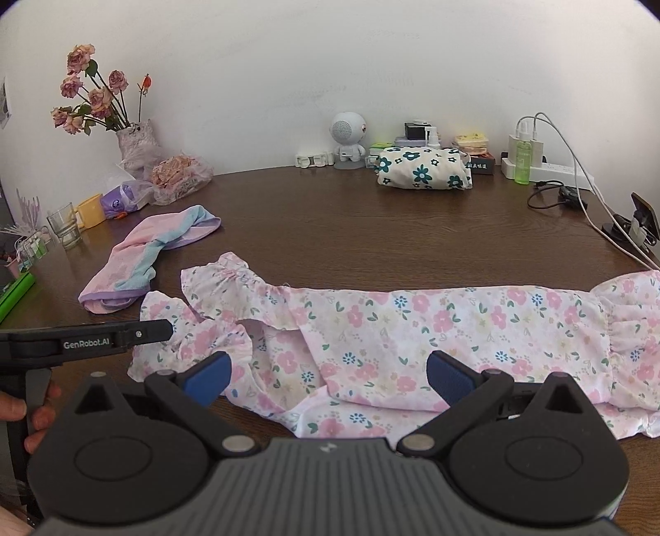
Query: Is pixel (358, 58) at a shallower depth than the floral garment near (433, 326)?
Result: No.
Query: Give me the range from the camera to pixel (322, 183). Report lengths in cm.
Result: The depth is 60.7 cm.
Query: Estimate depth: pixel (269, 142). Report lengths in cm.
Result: I'd say 76.2 cm.
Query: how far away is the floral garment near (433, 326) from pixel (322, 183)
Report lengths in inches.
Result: Around 17.9 in, point to point.
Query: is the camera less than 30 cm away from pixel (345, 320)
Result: Yes.
